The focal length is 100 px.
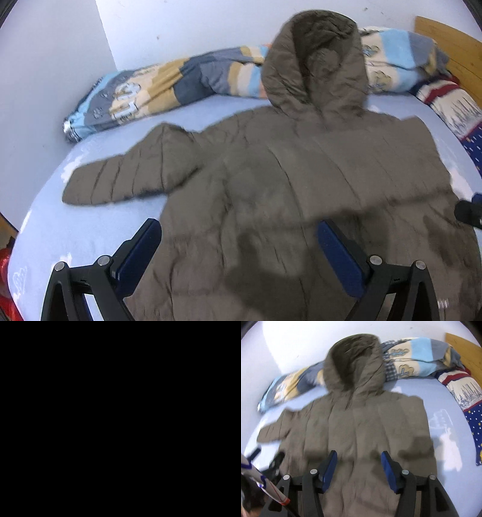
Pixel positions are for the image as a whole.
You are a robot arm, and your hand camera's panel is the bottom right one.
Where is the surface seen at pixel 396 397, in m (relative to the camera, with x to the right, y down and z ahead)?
(0.129, -0.080, 0.334)

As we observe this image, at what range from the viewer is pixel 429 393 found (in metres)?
0.36

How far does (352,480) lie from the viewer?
174 millimetres

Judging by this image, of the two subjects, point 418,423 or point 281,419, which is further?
point 281,419

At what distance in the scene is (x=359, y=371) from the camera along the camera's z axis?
40.5 centimetres

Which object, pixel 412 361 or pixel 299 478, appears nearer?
pixel 299 478

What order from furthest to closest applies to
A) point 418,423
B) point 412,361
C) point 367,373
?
point 412,361
point 367,373
point 418,423

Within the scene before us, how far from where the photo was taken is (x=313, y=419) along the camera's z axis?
0.29 m

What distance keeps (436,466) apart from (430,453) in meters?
0.04

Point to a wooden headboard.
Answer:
(469,349)

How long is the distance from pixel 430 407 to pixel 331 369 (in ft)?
1.34

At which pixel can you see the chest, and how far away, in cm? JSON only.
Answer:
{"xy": [392, 428], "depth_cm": 22.7}

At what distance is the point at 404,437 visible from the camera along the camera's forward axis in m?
0.21

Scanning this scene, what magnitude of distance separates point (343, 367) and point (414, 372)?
0.35m

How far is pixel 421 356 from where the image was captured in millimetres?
354

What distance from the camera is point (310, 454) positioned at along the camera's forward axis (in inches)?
8.05

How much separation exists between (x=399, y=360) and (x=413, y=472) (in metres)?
0.49

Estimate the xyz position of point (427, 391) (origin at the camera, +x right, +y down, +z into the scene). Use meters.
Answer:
(0.308, -0.136, 0.373)

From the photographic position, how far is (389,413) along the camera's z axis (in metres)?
0.26
